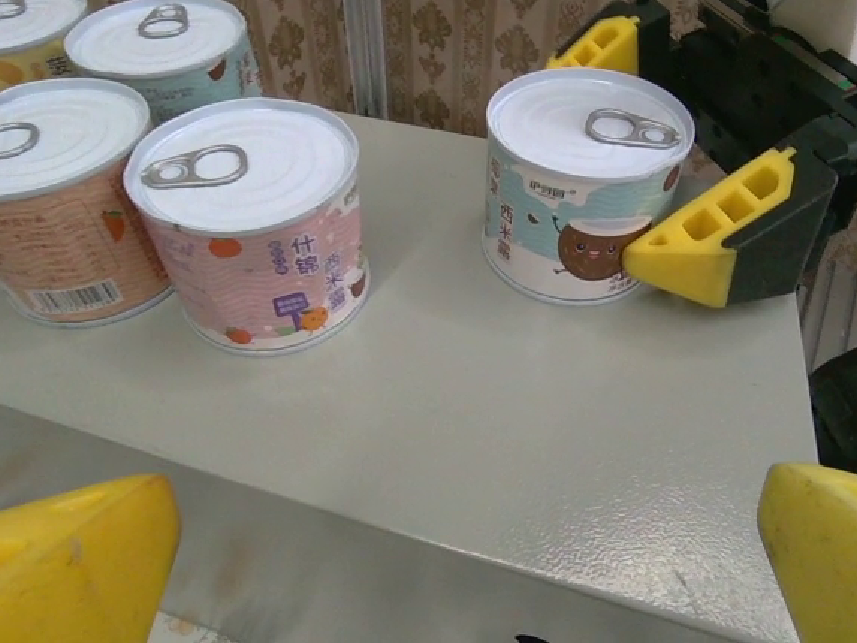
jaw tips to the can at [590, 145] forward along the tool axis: 133mm
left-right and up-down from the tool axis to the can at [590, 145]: right by 44mm, up by 27mm
